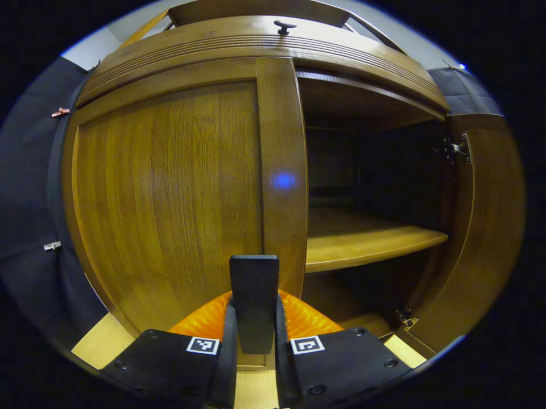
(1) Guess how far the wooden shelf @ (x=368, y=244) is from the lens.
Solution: The wooden shelf @ (x=368, y=244) is at a depth of 7.7 in.
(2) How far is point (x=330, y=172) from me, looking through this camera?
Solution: The distance between the lens and point (x=330, y=172) is 19.6 in.
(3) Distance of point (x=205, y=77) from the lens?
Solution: The estimated depth of point (x=205, y=77) from the camera is 4.6 in.
